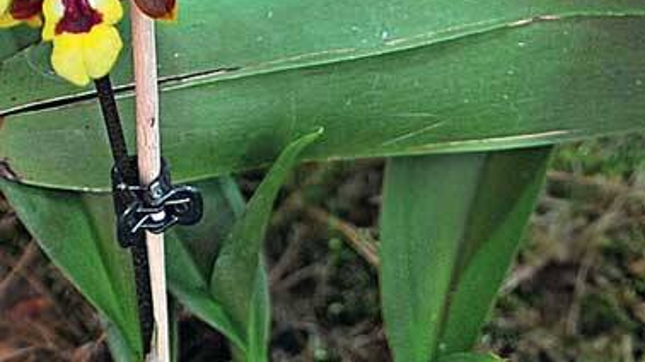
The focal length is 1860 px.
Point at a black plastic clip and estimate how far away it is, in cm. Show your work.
Location: (152, 205)
Edge pixels: (115, 210), (202, 200)
Span in pixels = √((202 - 115)² + (210 - 200)²) = 88 px
Physical span ≈ 2.4 cm
Depth = focal length × physical span / span in pixels = 1860 × 2.4 / 88 = 50.7 cm
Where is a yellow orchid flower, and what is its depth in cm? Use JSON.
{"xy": [82, 26], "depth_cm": 45.3}
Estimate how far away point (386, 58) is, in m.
0.57
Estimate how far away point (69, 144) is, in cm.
56.9
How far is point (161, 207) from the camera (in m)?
0.52
